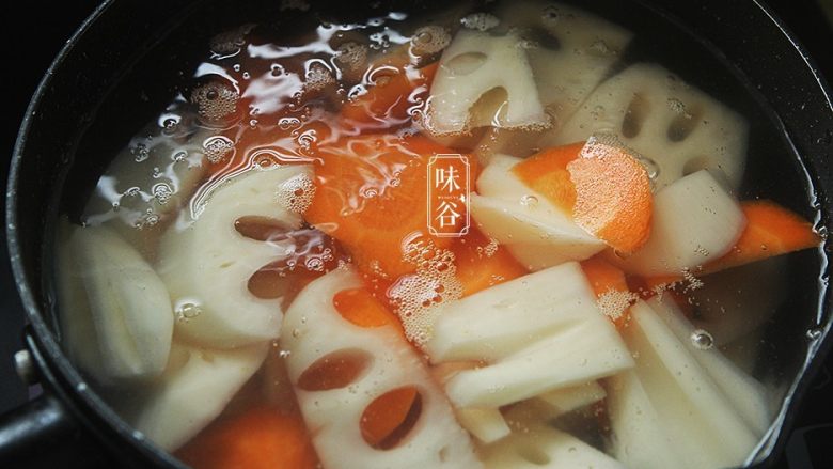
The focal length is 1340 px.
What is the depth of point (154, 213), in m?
0.319
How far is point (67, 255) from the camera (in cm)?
31.1
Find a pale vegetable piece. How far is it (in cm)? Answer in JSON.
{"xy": [661, 124], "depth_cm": 34.0}
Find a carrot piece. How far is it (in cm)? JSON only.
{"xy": [756, 239], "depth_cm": 32.6}
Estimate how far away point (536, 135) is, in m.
0.336
